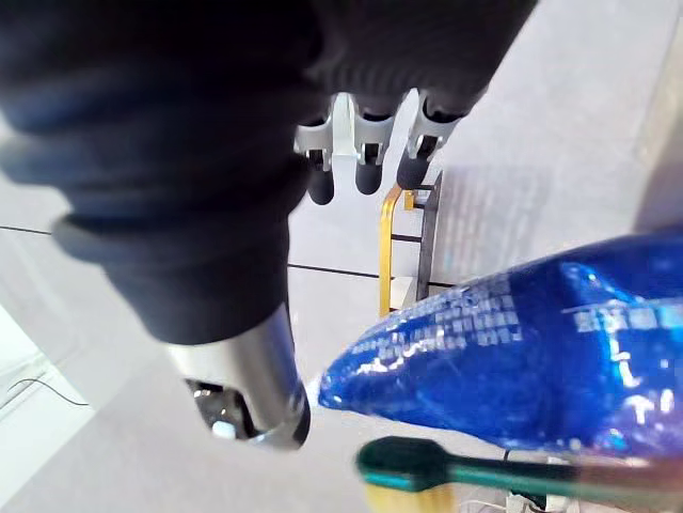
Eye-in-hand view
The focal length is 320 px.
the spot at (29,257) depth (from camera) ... 96.0 centimeters
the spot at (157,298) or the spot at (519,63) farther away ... the spot at (519,63)
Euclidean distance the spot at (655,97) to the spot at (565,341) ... 39.9 centimeters
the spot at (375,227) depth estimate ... 50.7 centimeters
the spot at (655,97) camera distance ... 31.7 centimeters
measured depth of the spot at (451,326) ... 10.0 centimeters
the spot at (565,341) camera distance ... 8.4 centimeters
